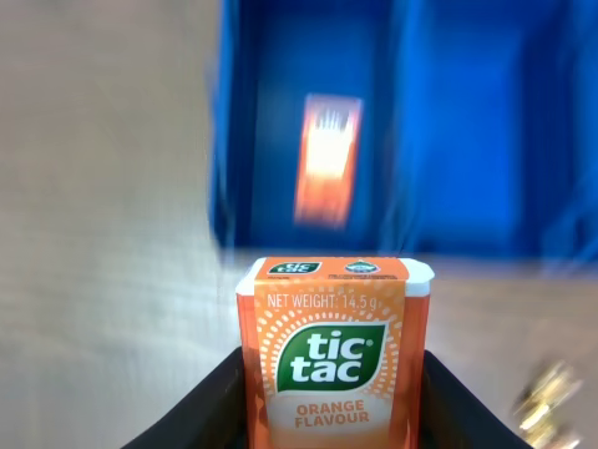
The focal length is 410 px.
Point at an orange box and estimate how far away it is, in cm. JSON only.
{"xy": [332, 309], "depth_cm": 7.6}
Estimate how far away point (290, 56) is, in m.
0.268
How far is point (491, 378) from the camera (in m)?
0.262
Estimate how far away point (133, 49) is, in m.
0.272
